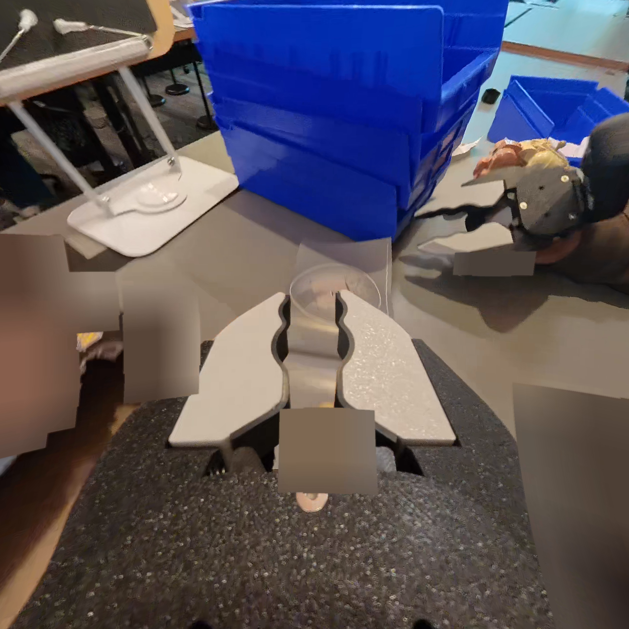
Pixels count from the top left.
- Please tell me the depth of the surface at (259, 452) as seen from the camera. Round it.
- about 7cm
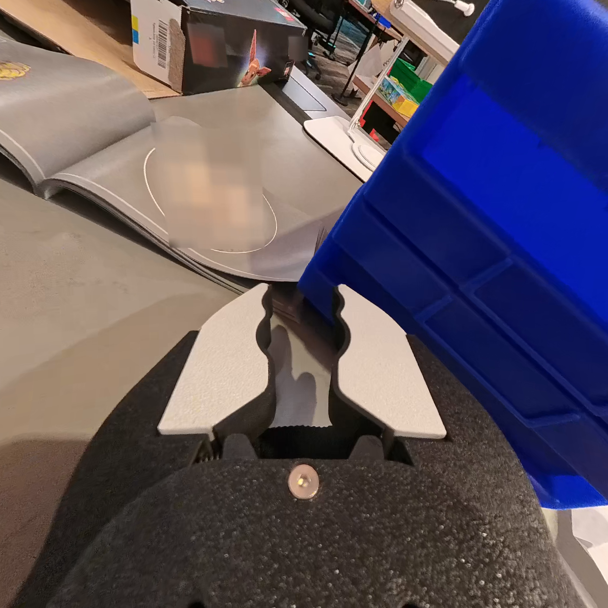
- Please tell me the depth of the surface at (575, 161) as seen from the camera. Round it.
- about 8cm
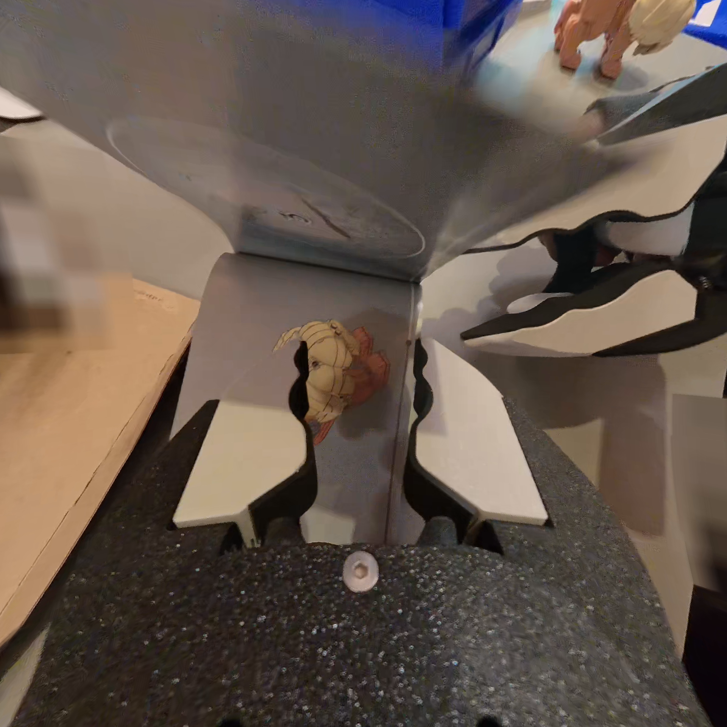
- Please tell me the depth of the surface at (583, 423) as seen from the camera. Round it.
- about 20cm
